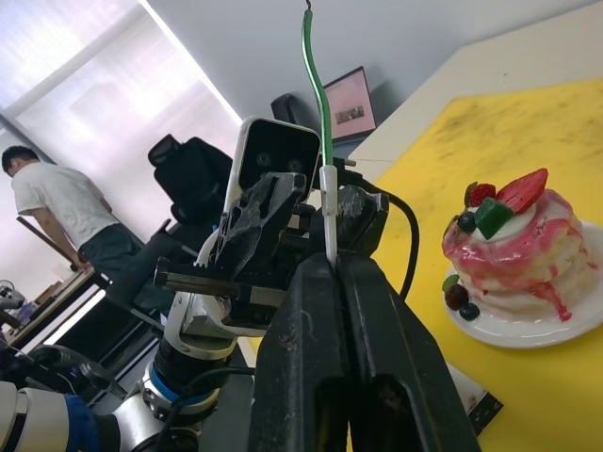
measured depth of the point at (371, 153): 736 mm
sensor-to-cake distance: 225 mm
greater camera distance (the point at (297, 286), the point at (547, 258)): The point at (547, 258)
